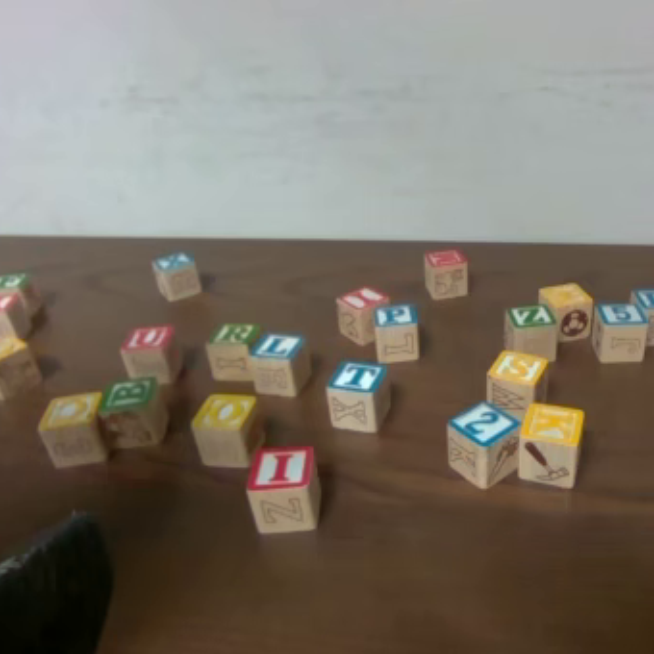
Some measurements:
Input: gripper has to go left to reach the wooden cube at x=281, y=489? Reply YES or NO.
Output: YES.
Input: How far in front of the tool tip does the wooden cube at x=281, y=489 sit along the gripper's pointing direction, ignoring sideways offset?
Output: ~17.1 centimetres.
